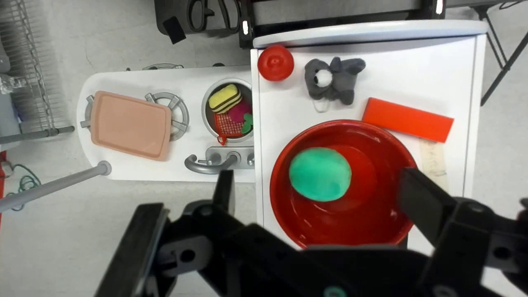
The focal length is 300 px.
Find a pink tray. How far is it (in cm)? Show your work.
Pixel: (131, 125)
Opposite edges: (91, 115), (170, 135)
Size in pixels = √((170 - 91)² + (135 - 115)²) = 81 px
Real size ≈ 22.7 cm
Depth = focal length · real size / size in pixels = 300 · 22.7 / 81 = 84.1 cm
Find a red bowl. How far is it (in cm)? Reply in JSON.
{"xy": [371, 222], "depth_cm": 35.2}
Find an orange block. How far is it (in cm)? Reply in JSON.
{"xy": [408, 120], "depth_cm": 34.5}
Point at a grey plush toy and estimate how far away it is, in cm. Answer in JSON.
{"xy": [334, 79], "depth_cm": 33.5}
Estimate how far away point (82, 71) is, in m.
1.324
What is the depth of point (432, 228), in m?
0.132
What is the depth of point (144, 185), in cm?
136.1
